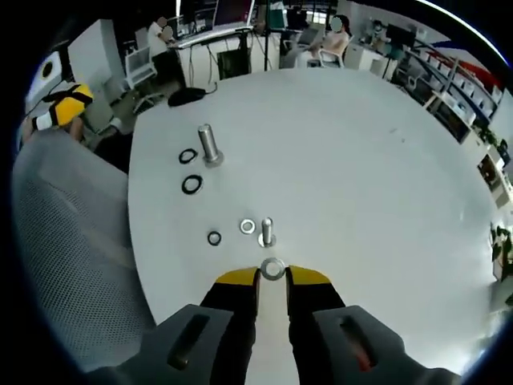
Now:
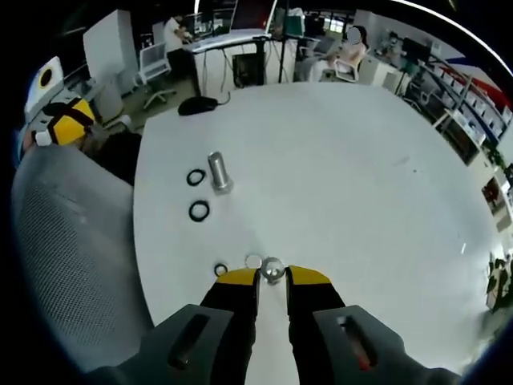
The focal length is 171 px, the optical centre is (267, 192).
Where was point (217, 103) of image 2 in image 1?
[205, 93]
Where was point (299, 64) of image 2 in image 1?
[283, 58]
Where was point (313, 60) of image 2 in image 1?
[297, 52]
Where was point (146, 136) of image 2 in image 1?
[138, 127]
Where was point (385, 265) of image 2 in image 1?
[384, 226]
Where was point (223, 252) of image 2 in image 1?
[216, 220]
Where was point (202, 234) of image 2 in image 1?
[195, 205]
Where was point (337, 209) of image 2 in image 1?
[328, 173]
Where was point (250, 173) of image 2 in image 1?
[239, 147]
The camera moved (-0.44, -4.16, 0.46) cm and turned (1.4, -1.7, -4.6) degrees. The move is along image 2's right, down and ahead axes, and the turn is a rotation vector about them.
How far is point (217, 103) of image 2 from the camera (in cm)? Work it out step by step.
Same point in image 1: (205, 93)
Lens distortion: too large to triangulate
Depth by eye: about 39.4 cm
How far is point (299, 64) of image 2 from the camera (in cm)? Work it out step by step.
Same point in image 1: (283, 58)
Lens distortion: too large to triangulate
Depth by eye: about 182.8 cm
